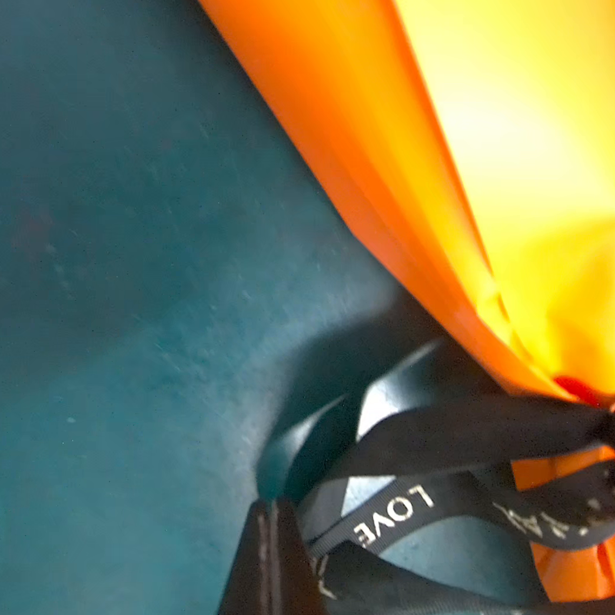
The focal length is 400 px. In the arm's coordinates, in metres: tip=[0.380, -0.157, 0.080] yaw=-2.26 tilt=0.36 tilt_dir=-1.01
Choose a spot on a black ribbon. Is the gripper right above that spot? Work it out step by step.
Black ribbon: at (388, 511)
Where the gripper would land: (244, 413)
Gap right in the image ≈ 0.058 m
Gap up in the image ≈ -0.037 m
Image right, in the arm's axes = (cos(yaw), sin(yaw)) = (cos(-2.26), sin(-2.26)) = (-0.636, -0.772)
Image up, in the arm's axes = (-sin(yaw), cos(yaw)) = (0.772, -0.636)
Move = gap right × image right + gap up × image up = 0.058 × (-0.636, -0.772) + (-0.037) × (0.772, -0.636) = (-0.065, -0.021) m
Target = tip + move = (0.380, -0.157) + (-0.065, -0.021) = (0.315, -0.178) m
Length of the move = √((-0.065)² + (-0.021)²) = 0.068 m
Lined up (within 0.02 m)? 0.068 ≥ 0.02, so no
